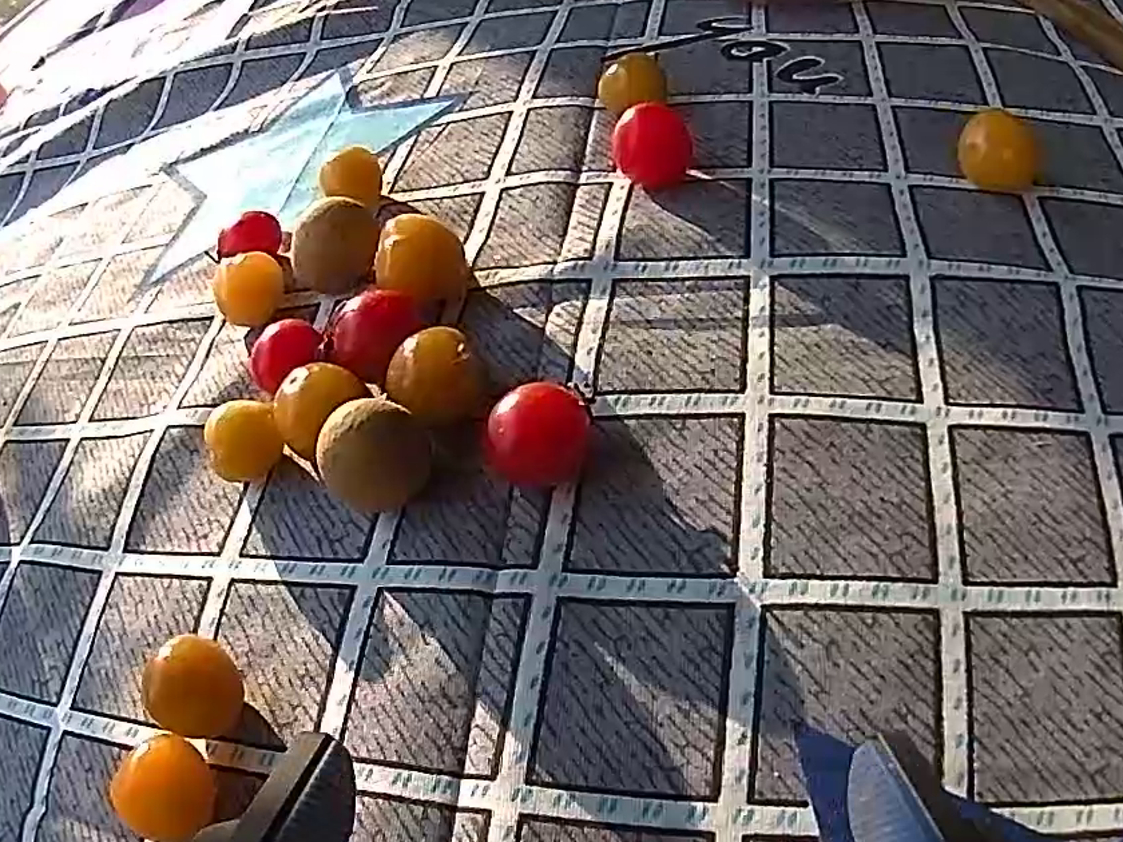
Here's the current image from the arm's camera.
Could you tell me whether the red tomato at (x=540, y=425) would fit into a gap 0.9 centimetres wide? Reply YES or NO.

NO

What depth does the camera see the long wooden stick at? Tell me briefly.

It's 23.1 centimetres away.

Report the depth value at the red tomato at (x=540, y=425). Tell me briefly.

About 16.1 centimetres from the camera.

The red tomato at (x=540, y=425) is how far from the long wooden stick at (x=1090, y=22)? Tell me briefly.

Estimated: 27.8 centimetres.

